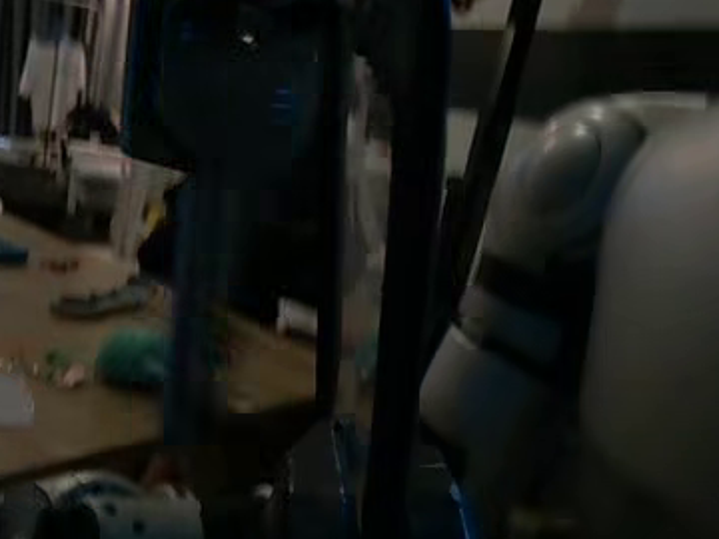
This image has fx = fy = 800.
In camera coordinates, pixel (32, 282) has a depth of 952 mm.
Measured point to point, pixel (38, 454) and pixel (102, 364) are 178 mm apart.
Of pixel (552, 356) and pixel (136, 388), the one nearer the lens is pixel (552, 356).
